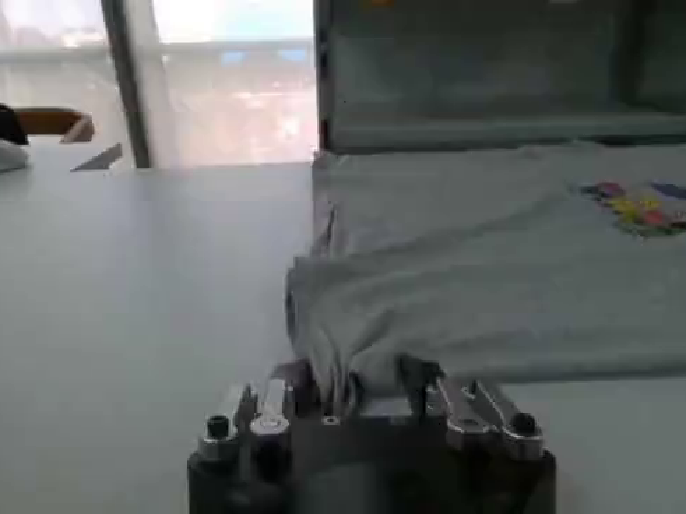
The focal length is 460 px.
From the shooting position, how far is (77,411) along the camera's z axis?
0.20m

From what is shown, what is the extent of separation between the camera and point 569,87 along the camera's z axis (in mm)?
1277

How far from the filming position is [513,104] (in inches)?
47.15

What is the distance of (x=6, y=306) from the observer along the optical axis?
272mm

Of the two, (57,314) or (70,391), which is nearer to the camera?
(70,391)

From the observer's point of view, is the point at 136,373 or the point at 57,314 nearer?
the point at 136,373

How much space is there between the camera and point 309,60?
1611mm

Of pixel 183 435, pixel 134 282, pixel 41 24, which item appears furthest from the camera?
pixel 41 24

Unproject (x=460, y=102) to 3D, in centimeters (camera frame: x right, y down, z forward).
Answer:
(28.5, -37.6, 113.5)

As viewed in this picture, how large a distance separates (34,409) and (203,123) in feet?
5.48

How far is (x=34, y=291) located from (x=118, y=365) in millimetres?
112

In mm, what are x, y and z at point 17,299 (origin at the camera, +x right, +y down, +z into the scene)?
(-205, 27, 280)

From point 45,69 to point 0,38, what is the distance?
16.3cm

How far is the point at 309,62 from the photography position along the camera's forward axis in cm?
161.3

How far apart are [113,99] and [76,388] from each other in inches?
69.90

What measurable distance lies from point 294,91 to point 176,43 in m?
0.44

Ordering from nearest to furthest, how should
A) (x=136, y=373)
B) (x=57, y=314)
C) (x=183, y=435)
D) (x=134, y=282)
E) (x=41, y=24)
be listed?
(x=183, y=435) < (x=136, y=373) < (x=57, y=314) < (x=134, y=282) < (x=41, y=24)

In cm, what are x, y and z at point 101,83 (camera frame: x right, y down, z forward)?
(-89.1, -64.1, 166.7)

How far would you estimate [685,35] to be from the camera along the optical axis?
1.23m

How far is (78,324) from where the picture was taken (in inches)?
10.07

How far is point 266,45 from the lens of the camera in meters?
1.59

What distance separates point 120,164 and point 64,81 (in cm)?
34.1

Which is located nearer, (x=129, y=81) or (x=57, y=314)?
(x=57, y=314)
